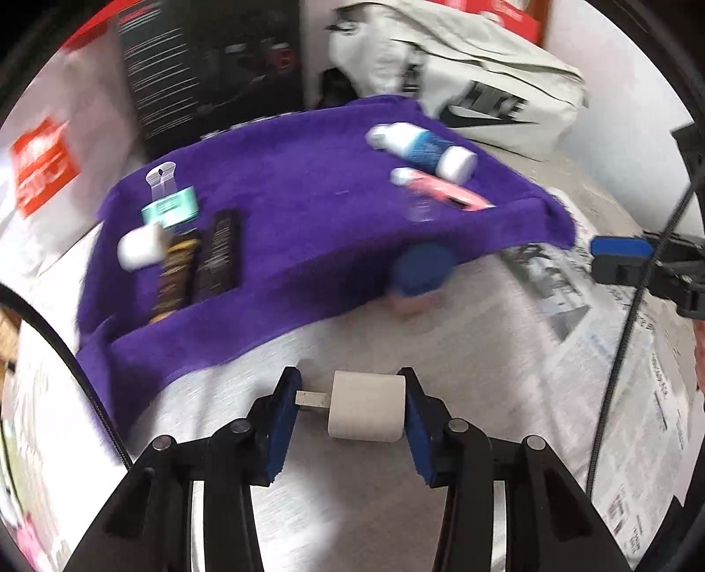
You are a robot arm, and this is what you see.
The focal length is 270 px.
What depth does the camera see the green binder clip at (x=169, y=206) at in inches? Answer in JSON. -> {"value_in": 6.7}
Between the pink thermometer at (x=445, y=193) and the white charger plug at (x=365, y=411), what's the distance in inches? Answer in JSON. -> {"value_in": 6.7}
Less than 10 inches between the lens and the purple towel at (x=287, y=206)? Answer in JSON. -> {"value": true}
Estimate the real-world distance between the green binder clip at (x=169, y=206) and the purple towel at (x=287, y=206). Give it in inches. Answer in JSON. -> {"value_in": 3.9}
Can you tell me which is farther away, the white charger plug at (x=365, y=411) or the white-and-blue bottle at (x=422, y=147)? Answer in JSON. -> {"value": "white-and-blue bottle"}
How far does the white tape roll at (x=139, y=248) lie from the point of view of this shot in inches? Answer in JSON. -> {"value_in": 5.4}
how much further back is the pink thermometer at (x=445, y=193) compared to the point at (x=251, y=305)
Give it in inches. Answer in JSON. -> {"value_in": 2.9}
